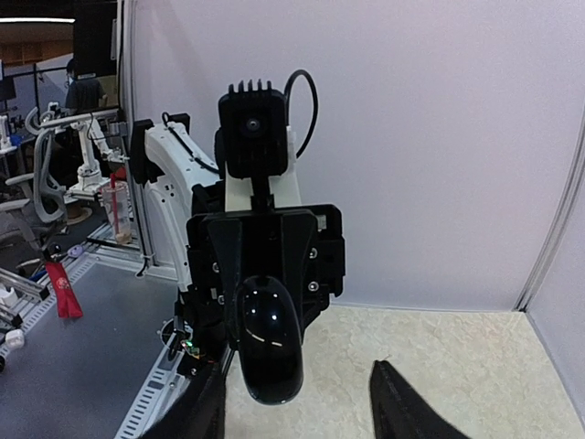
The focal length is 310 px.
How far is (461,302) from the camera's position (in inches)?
28.03

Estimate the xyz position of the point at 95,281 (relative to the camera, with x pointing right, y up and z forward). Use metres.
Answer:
(-0.512, -0.162, 0.683)

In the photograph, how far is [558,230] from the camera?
22.36 inches

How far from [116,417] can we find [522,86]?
96.1 cm

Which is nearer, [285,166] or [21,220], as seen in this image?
[285,166]

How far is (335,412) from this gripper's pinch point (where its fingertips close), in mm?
444

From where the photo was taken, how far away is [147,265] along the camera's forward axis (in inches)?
29.63

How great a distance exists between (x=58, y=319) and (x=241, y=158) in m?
0.68

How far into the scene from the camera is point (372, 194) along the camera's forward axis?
621 mm

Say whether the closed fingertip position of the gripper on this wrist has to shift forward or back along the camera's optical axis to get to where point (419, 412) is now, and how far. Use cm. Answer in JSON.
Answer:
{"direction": "back", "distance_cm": 3.0}

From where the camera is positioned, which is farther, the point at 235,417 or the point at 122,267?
the point at 122,267

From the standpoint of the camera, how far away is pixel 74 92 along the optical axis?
67.0 cm

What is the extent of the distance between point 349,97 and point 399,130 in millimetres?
115

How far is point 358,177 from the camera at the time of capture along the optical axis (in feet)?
2.00

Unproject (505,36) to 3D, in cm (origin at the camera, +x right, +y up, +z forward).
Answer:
(41.1, 35.3, 43.5)

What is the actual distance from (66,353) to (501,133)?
989mm

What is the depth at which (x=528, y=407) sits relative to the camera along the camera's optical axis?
39.9 cm

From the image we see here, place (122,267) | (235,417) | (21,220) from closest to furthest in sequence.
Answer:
1. (235,417)
2. (122,267)
3. (21,220)

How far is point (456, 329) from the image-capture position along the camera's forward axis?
0.61 meters

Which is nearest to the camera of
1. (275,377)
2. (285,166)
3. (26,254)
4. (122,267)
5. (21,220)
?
(275,377)

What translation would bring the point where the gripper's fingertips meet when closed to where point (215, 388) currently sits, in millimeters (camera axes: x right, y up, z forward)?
(-23, 5, -17)

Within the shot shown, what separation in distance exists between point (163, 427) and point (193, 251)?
0.475ft

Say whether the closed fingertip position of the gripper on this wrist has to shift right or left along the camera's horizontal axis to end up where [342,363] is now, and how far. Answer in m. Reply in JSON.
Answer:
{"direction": "right", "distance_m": 0.090}

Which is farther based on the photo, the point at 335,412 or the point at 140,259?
the point at 140,259

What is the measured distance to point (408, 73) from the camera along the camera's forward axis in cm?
50.7

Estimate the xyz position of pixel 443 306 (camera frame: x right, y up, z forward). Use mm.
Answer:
(389, -229, 725)

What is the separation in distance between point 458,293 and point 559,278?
0.896 feet
